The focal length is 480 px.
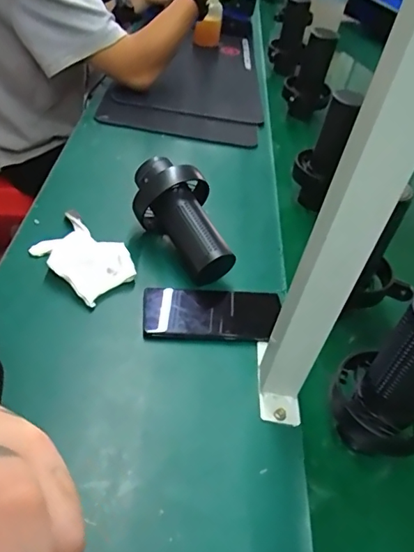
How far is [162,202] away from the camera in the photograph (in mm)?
607

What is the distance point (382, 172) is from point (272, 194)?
0.446 m

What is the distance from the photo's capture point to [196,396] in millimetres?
483

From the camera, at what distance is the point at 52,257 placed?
55.8 centimetres

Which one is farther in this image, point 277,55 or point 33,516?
point 277,55

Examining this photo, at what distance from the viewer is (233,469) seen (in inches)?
16.91

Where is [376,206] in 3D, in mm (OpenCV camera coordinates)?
(121, -50, 349)

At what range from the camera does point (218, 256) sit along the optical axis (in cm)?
56.4

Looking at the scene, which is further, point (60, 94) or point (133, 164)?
point (60, 94)

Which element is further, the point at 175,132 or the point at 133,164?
the point at 175,132

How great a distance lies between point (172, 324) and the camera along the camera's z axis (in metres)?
0.535

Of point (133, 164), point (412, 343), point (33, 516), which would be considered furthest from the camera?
point (133, 164)

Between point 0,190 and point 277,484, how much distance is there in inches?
38.35

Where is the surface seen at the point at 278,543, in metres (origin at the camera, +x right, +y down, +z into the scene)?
(0.057, 0.213, 0.379)

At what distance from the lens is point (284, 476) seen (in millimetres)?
426

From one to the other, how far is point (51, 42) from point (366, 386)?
74.0cm

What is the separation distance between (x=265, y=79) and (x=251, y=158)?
1.090 ft

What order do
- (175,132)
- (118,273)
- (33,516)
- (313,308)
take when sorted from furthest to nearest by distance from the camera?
(175,132) → (118,273) → (313,308) → (33,516)

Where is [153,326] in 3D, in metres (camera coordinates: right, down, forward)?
(-0.059, 0.056, 0.530)

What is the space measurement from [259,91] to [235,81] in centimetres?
6.0

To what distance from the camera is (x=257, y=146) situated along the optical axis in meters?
0.871

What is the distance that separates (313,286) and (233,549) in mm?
227

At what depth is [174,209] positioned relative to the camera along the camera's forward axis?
0.593 meters
